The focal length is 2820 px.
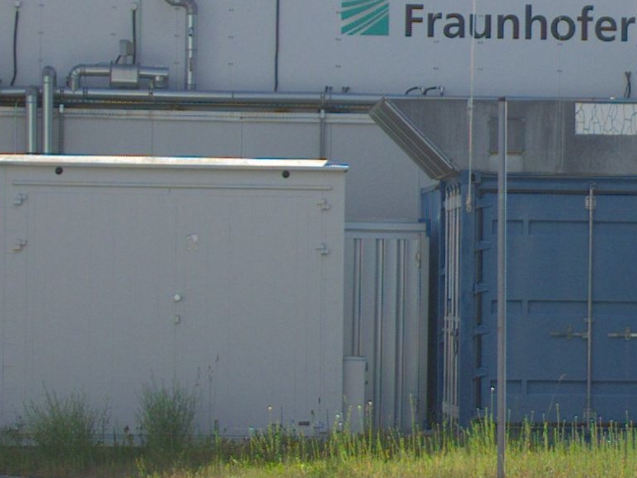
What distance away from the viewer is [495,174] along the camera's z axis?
85.4 feet

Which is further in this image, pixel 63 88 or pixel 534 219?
pixel 63 88

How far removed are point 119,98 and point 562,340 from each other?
7.93 m

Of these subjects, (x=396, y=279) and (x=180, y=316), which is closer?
(x=180, y=316)

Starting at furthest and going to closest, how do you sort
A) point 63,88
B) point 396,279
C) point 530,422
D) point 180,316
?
point 63,88, point 396,279, point 180,316, point 530,422

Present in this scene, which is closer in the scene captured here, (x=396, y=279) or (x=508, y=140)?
(x=508, y=140)

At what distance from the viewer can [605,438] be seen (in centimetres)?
2614

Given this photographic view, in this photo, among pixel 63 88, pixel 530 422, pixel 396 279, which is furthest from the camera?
pixel 63 88

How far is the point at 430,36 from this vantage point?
32419 mm

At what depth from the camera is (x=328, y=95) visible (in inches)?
1251

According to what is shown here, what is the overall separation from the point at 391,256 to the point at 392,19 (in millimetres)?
4852

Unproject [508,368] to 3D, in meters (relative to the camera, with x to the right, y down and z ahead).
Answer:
(1.76, 1.19, 26.01)

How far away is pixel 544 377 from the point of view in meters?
26.1

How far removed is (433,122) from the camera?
26.1 meters

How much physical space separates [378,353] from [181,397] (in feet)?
12.2

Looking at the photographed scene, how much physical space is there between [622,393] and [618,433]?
36 cm

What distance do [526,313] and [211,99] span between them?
7193 mm

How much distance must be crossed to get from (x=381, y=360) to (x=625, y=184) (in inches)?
113

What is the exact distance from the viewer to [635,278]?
26.1 meters

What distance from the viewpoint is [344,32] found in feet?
106

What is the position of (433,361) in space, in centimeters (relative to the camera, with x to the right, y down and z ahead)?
(115, 122, 2834)

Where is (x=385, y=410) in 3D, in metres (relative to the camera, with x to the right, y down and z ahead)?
(0.60, 1.53, 25.45)

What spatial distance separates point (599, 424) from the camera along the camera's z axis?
26.1 metres
